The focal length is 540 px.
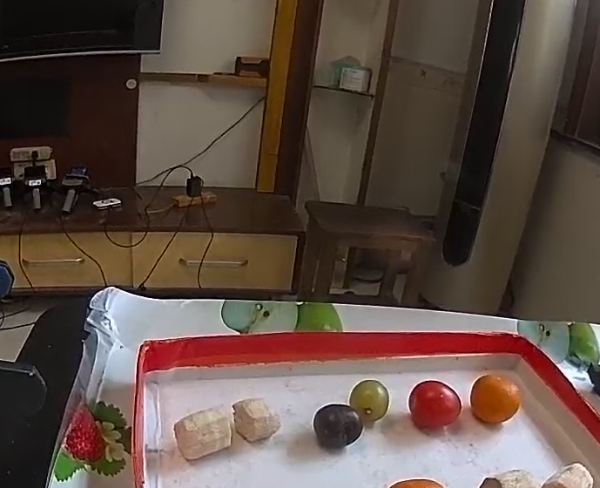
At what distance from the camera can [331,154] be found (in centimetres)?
216.8

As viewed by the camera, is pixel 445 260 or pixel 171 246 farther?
pixel 445 260

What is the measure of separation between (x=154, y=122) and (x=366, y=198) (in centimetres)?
91.7

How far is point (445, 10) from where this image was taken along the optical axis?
200.9cm

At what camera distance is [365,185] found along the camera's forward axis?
85.02 inches

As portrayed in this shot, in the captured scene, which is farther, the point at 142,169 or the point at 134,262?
the point at 142,169

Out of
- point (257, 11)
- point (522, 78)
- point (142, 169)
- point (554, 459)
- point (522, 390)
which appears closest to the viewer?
point (554, 459)

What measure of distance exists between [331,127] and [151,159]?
73.4cm

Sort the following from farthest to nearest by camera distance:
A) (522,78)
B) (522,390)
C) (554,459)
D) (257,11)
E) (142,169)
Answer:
(142,169) → (257,11) → (522,78) → (522,390) → (554,459)

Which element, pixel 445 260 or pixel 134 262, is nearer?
pixel 134 262

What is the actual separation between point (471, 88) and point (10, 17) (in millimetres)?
1729

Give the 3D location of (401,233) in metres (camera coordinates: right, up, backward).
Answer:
(0.311, 0.038, -1.654)

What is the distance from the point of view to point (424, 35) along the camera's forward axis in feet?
6.755

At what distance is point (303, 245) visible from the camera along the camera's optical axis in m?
1.903

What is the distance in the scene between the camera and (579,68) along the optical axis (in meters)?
1.891

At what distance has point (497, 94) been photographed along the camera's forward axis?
5.970 feet

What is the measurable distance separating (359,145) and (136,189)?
91.0 cm

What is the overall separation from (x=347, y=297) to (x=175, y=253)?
0.642m

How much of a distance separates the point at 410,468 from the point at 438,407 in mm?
45

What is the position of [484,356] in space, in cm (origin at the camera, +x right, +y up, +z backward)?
(14.7, -8.4, -40.1)

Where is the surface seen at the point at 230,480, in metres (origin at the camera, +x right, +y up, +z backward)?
(-0.037, -0.124, -0.262)

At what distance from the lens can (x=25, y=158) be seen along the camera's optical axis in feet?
6.591

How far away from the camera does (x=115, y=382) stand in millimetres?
323
